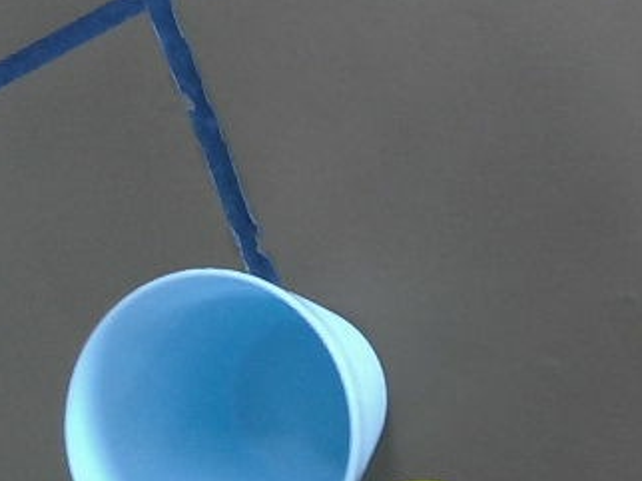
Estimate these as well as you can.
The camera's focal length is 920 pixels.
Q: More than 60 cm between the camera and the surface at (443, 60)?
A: no
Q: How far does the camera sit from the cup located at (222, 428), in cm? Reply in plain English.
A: I'd estimate 30.2 cm.
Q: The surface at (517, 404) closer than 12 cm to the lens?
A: no
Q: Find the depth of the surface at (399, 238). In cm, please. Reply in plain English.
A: Close to 30.3 cm.
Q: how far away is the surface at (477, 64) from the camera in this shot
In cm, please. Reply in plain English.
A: The camera is 29.9 cm from the surface at (477, 64).
